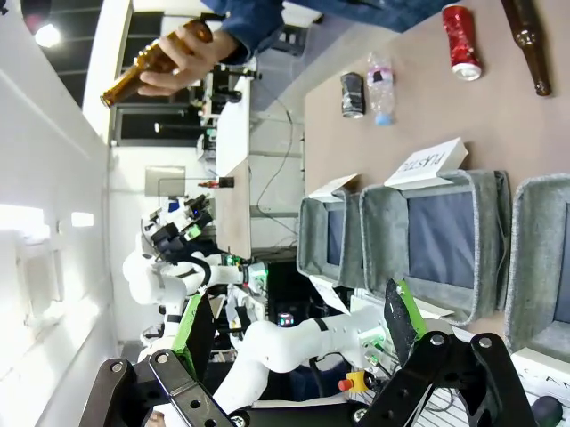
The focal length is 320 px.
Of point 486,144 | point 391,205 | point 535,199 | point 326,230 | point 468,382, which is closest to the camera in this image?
point 468,382

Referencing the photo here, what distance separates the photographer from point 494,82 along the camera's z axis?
36.1 cm

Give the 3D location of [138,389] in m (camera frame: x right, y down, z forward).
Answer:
(-0.047, 0.056, 0.092)

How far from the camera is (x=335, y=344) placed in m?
0.790

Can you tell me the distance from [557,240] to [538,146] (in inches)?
4.76

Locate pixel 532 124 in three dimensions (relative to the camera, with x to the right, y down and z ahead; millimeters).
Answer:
(326, -126, 313)

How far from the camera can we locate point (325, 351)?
77.7 cm

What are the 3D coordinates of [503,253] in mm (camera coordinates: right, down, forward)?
(297, 41, 357)

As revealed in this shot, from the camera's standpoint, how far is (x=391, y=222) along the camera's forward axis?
562mm

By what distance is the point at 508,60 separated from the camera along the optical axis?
1.057 feet

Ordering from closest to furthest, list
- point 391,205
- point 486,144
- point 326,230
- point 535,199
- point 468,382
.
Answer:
point 468,382, point 535,199, point 486,144, point 391,205, point 326,230

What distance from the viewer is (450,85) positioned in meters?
0.456

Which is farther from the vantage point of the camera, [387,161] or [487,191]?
[387,161]

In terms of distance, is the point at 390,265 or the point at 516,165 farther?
the point at 390,265

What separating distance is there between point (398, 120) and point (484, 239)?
0.333m

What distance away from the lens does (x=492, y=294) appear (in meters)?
0.350

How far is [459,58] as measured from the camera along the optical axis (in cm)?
37.3

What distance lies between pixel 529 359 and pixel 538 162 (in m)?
0.239

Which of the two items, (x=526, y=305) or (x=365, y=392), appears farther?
(x=365, y=392)

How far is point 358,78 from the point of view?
677mm

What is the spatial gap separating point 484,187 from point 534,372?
9.08 inches

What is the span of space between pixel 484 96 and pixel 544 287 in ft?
0.931

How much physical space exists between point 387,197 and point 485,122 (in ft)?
0.707
